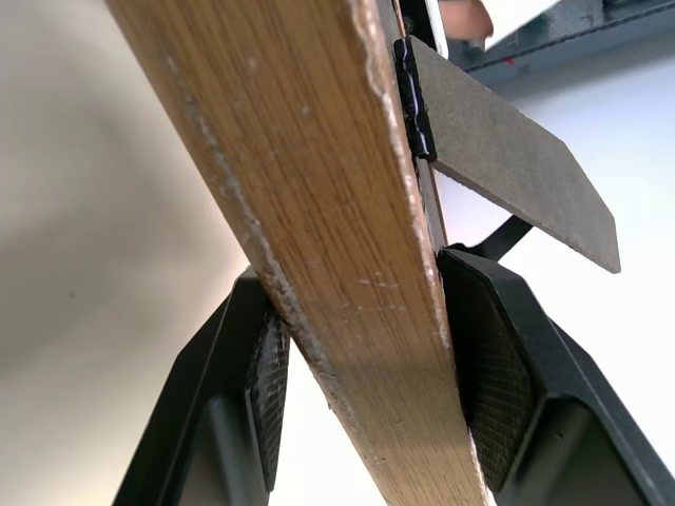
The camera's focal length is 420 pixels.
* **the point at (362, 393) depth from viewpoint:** 3 in
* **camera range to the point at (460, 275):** 3 in
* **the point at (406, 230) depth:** 2 in
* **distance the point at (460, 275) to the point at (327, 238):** 1 in
